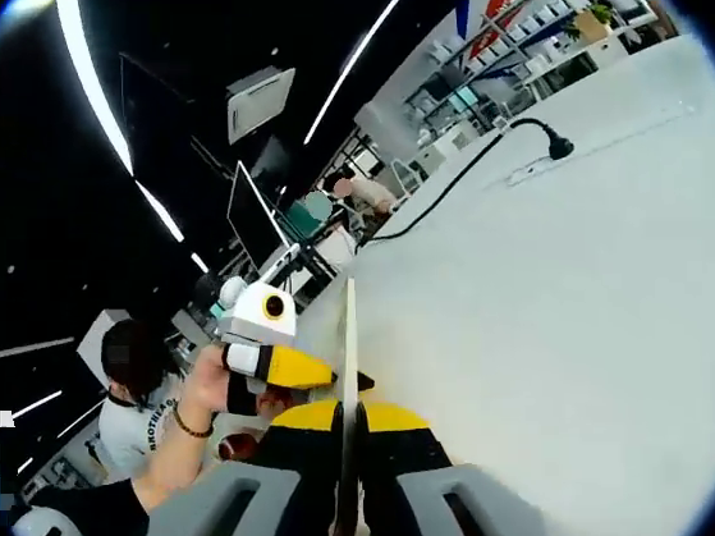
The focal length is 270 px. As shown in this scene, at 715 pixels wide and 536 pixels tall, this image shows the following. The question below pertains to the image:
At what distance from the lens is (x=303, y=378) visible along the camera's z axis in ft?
0.617

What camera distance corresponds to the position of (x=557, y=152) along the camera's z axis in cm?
22.6

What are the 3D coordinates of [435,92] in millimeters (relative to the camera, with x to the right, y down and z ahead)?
(1182, -2647, 3317)

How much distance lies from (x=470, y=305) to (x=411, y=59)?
19.649 ft

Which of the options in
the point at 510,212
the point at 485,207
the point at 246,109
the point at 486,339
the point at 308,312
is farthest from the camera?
the point at 246,109

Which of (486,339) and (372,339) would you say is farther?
(372,339)

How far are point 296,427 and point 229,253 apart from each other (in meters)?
6.024

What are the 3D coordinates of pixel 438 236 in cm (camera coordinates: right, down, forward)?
(10.2, -4.1, 33.0)

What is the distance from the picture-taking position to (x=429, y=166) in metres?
3.464

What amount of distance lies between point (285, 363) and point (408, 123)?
5.923 meters

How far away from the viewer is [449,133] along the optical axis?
324.6 cm

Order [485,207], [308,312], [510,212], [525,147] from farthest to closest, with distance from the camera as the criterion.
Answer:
[308,312]
[525,147]
[485,207]
[510,212]

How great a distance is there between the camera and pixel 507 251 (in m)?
0.185

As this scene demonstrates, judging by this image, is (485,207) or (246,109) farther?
(246,109)

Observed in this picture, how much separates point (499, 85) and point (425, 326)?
5.214 meters

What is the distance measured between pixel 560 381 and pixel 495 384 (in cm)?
3.4

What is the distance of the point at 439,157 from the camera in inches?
127.70

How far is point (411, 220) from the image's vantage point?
1.652 feet

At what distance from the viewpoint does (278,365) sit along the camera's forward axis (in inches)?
7.42

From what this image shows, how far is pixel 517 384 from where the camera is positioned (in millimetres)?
97

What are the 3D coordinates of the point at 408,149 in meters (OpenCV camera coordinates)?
(1.119, -2.597, 5.401)

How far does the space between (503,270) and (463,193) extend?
10.20 inches

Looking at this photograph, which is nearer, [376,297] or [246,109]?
[376,297]
